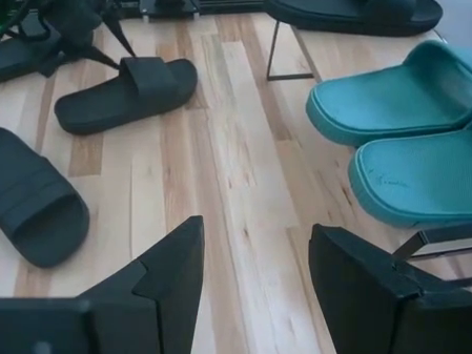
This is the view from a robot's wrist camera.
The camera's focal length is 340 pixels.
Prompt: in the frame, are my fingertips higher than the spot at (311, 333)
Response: Yep

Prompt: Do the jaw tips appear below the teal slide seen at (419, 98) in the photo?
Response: Yep

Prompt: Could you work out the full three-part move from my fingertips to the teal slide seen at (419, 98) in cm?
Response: right by 19.2, up by 0.1 and forward by 26.0

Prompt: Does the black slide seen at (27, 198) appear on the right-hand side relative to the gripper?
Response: Nope

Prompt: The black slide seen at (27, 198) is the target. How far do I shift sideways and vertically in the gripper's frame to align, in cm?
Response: left by 24.2 and down by 11.6

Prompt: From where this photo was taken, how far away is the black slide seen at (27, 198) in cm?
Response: 39.8

